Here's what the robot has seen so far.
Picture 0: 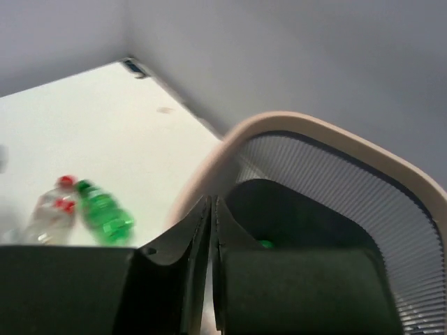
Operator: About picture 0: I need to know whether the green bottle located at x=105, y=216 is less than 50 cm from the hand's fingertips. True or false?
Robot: True.
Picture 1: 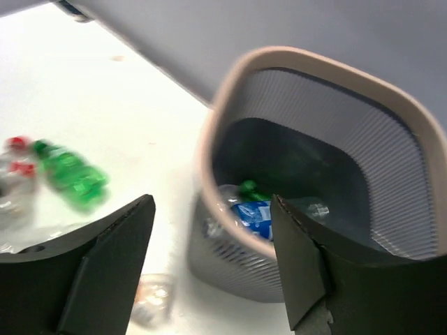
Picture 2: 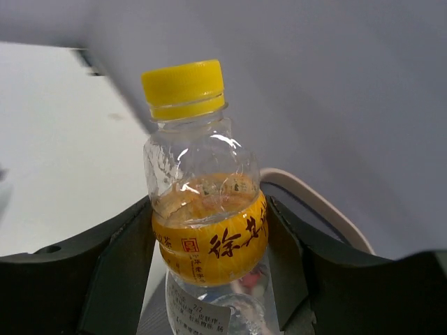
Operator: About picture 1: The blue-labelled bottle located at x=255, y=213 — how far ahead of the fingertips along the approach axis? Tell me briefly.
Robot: 12.0 cm in the pointing direction.
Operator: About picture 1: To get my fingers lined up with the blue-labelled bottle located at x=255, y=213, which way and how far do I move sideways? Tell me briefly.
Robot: Just about 5.1 cm to the right.
